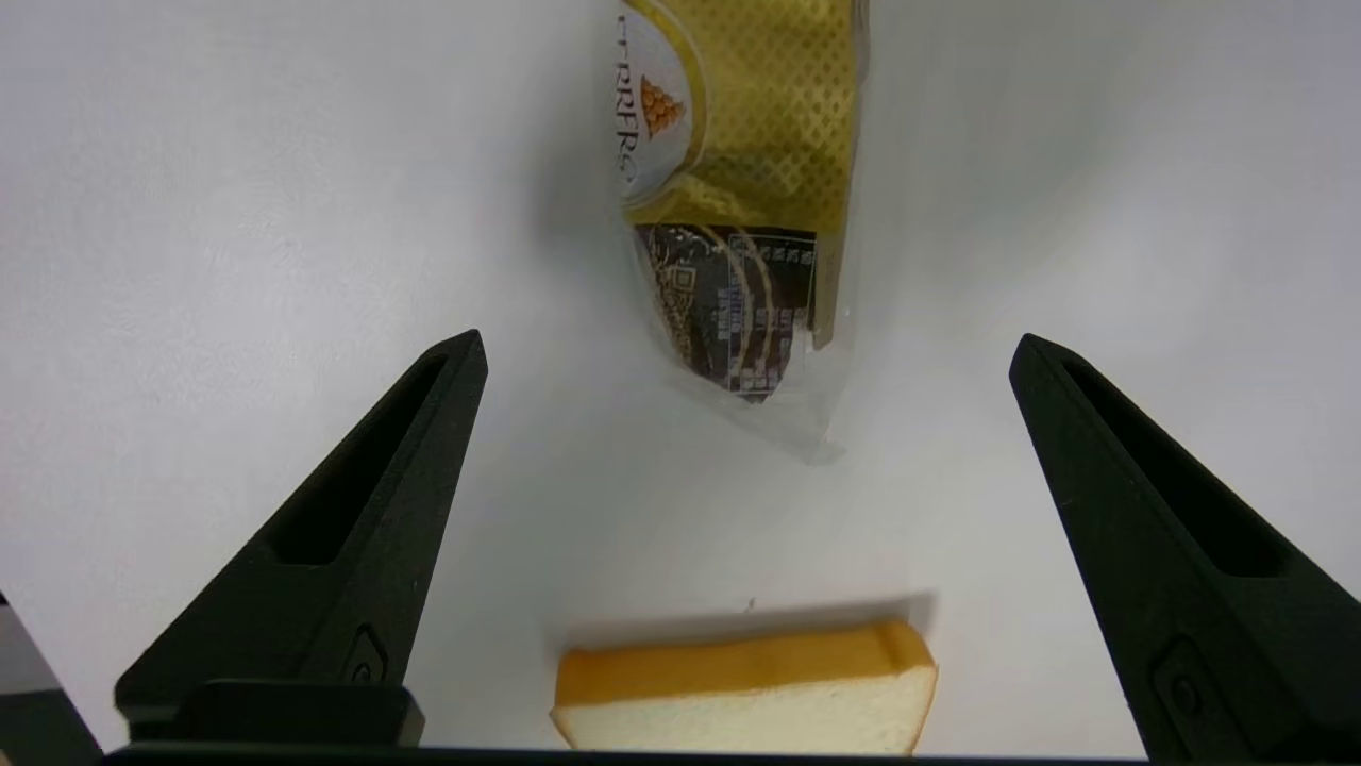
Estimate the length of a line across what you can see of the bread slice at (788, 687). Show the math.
Physical size: about 11.0 cm
Endpoints: (557, 687), (934, 687)
Size in pixels = 934 - 557 = 377 px
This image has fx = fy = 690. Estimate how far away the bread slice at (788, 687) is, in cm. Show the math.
Distance from the camera = focal length * physical size / size in pixels = 690 * 11.0 / 377 = 20.1 cm
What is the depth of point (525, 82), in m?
0.137
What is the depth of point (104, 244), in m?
0.142
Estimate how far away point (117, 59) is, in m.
0.128
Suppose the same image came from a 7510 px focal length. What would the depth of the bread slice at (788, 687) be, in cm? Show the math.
Distance from the camera = focal length * physical size / size in pixels = 7510 * 11.0 / 377 = 219.1 cm
